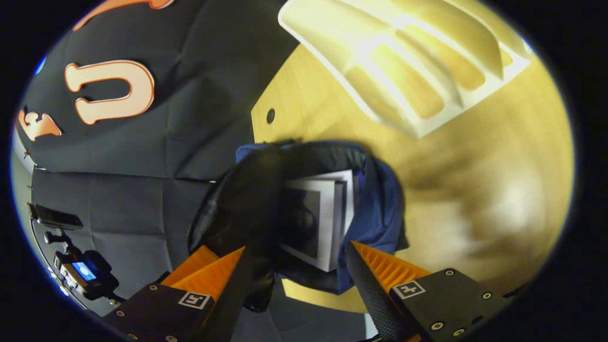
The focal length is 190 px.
Check: the surface at <365, 184> nearer than 400 mm to camera? (yes/no)
Yes
Check: the surface at <409, 109> nearer than 100 mm to camera? (yes/no)
No
Check: the surface at <215, 144> nearer than 1300 mm to camera? (yes/no)
Yes
